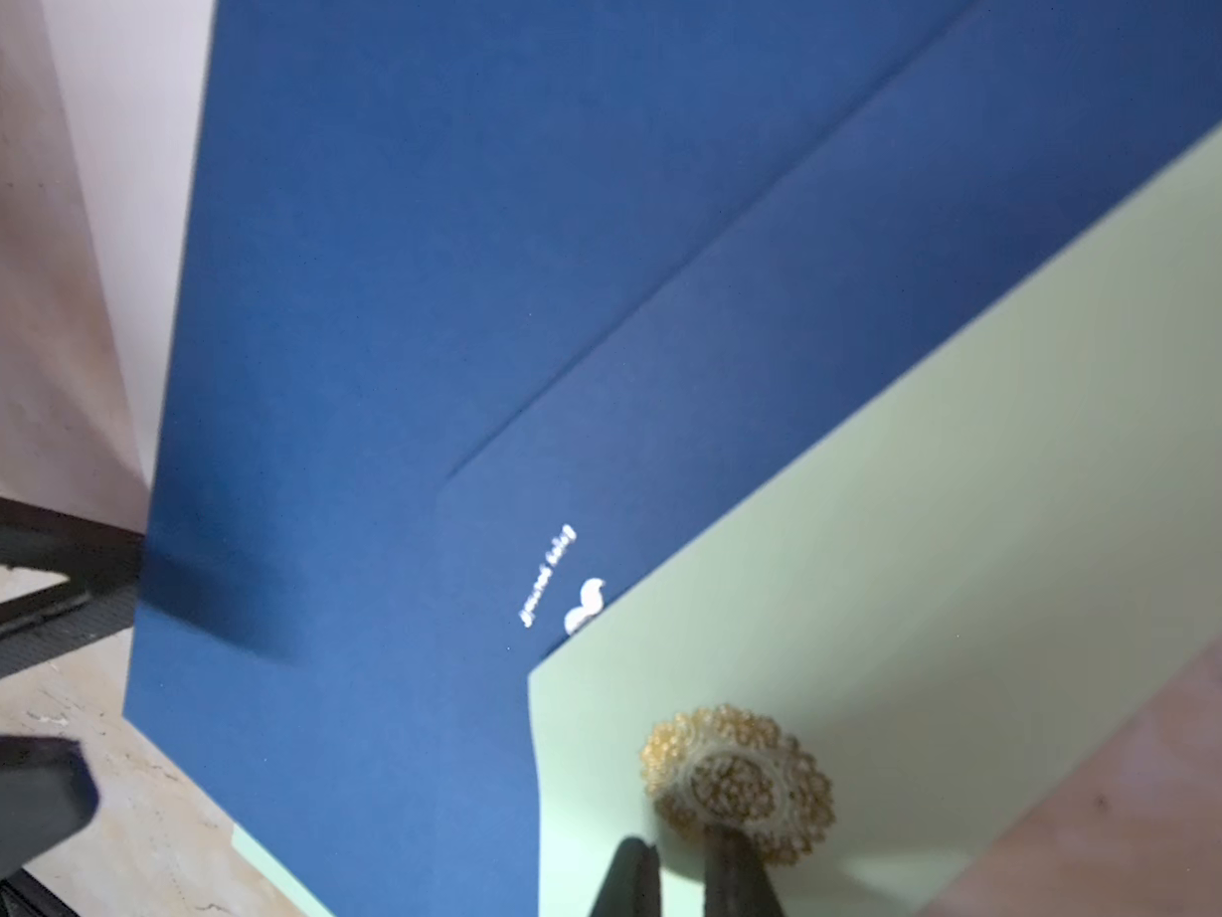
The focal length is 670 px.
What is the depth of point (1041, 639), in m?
0.07
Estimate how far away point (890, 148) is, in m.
0.06
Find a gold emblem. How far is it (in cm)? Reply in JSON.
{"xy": [737, 785], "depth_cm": 9.0}
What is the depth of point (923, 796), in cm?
8.3
